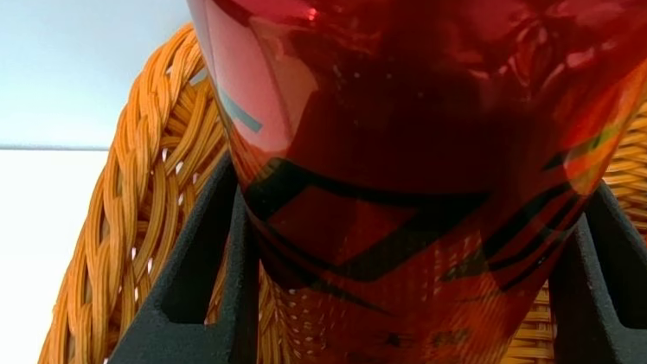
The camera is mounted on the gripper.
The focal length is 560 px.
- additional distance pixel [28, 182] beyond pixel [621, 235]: 6.5 inches.
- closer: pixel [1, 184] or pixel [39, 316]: Pixel [39, 316].
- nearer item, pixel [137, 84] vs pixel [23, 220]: Pixel [137, 84].
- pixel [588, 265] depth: 3.7 inches.
